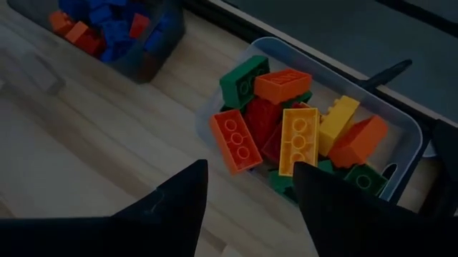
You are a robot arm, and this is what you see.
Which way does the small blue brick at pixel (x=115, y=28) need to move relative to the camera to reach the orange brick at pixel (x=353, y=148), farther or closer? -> Closer.
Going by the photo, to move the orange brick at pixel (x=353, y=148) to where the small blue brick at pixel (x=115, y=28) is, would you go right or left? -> Left.
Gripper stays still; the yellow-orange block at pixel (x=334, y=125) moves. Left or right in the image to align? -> Left.
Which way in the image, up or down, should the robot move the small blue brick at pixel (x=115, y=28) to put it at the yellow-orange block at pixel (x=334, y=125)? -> Down.
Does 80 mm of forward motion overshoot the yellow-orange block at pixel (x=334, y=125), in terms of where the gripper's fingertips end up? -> No.
